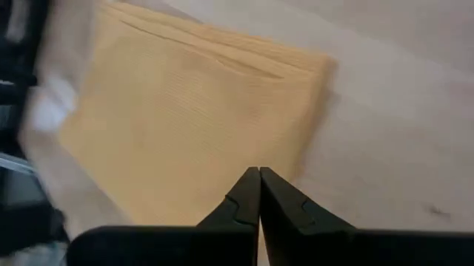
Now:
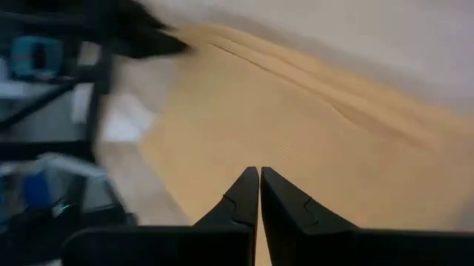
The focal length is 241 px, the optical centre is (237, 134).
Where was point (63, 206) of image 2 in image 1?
out of view
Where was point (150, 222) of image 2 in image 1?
[79, 219]
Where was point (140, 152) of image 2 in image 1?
[70, 143]
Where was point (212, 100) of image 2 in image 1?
[146, 93]
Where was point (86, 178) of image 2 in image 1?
[7, 170]
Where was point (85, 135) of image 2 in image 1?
[9, 123]
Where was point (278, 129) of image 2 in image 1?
[206, 128]
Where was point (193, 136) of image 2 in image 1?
[126, 130]
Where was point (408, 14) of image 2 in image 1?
[323, 28]
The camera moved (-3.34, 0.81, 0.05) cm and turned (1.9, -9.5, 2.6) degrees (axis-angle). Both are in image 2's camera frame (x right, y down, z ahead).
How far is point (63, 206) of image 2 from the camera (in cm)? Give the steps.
Match in image 1: out of view, so can't triangulate
Depth ≈ 68.1 cm
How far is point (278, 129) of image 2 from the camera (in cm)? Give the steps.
Match in image 1: (206, 128)
Lens distortion: small
With the camera's turn undone = (206, 128) rotated by (-1.9, 9.5, -2.6) degrees = (246, 137)
Parallax in x = 246 - 278 = -32 px
Pixels from centre = 246 - 237 = 9 px
Depth = (focal length × move right - pixels from centre × move ahead) / parallax = (241 × (-3.34) - 9 × 0.05) / (-32) = (-804.94 - 0.45) / (-32) = -805.39 / (-32) = 25.2 cm
